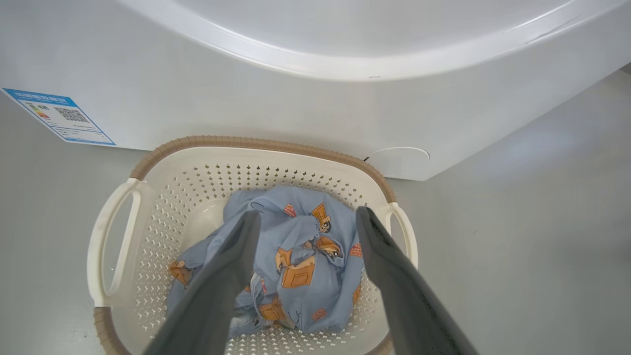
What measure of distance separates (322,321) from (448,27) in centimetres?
31.4

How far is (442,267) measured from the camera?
427mm

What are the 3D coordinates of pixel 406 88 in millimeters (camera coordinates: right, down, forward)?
(84, -77, 220)

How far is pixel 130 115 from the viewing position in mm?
263

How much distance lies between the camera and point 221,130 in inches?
11.47

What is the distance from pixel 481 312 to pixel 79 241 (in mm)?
627

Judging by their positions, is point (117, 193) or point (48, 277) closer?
point (117, 193)

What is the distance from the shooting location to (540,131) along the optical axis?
669 mm

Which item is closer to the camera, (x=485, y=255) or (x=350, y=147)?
(x=350, y=147)

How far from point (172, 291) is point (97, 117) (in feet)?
0.71

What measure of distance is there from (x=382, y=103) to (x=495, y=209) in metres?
0.44

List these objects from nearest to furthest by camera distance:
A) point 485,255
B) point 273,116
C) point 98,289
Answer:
point 98,289 < point 273,116 < point 485,255

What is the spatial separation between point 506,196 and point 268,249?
55.4 cm

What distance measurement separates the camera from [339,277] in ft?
1.00

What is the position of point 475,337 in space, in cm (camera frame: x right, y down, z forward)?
(27.0, 27.6, 39.4)

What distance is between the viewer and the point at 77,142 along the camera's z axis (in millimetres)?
324

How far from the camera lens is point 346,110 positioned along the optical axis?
255 millimetres

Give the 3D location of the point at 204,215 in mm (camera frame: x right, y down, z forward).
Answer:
(-153, 61, 341)

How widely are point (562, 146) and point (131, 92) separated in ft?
3.31

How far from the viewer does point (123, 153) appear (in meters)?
0.35

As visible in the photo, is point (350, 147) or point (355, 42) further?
point (350, 147)

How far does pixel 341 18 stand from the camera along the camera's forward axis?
17.7 cm

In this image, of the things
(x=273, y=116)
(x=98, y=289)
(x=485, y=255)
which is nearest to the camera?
(x=98, y=289)
